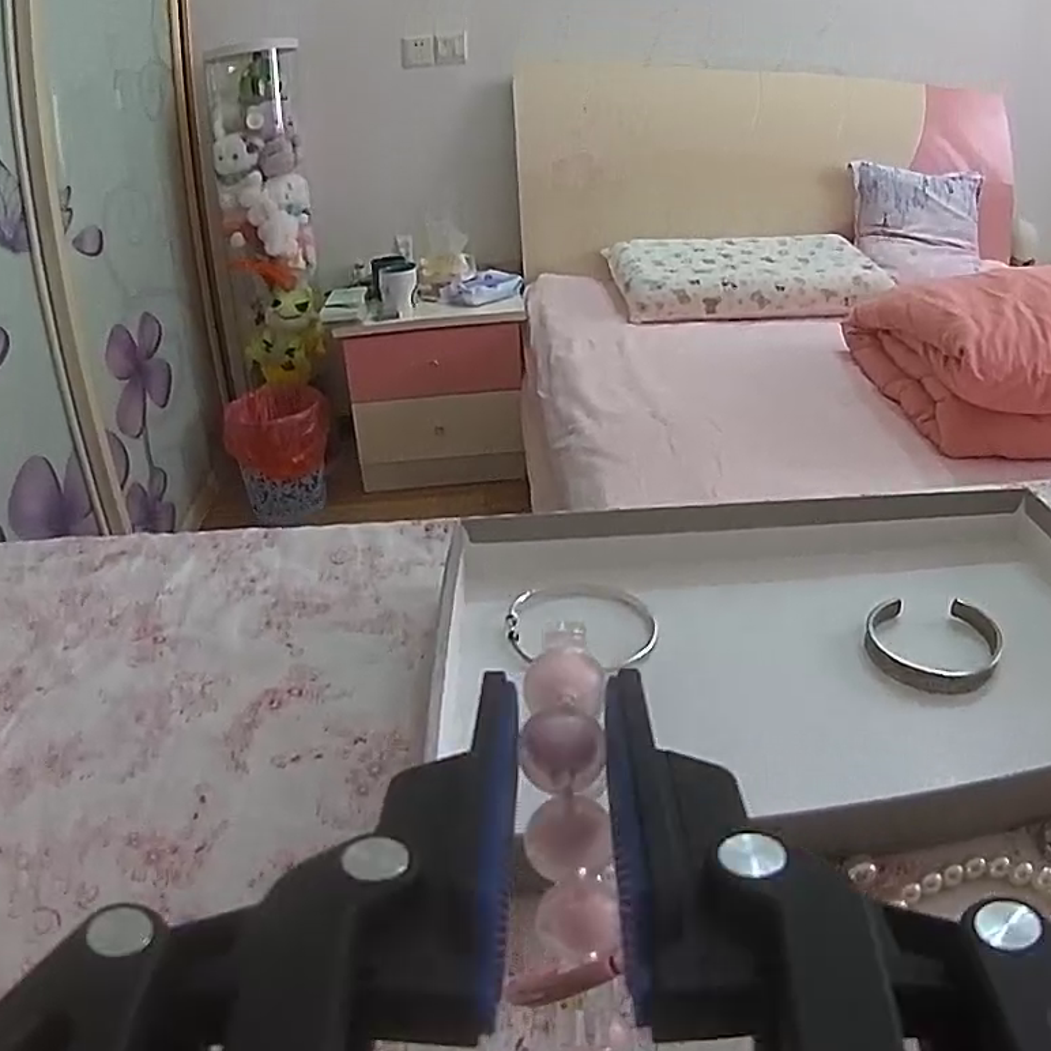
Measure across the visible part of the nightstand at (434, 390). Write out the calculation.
Actual size ≈ 47.1 cm
Edges: (427, 301), (442, 485)
Size in pixels = sqrt((442 - 427)^2 + (485 - 301)^2) = 185 px
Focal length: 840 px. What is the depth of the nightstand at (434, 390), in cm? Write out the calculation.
Depth = focal length * actual size / size in pixels = 840 * 47.1 / 185 = 213.9 cm
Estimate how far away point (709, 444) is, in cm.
129.0
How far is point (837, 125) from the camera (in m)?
2.084
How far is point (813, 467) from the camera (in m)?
1.217
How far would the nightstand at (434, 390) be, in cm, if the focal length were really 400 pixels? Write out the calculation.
Depth = focal length * actual size / size in pixels = 400 * 47.1 / 185 = 101.8 cm
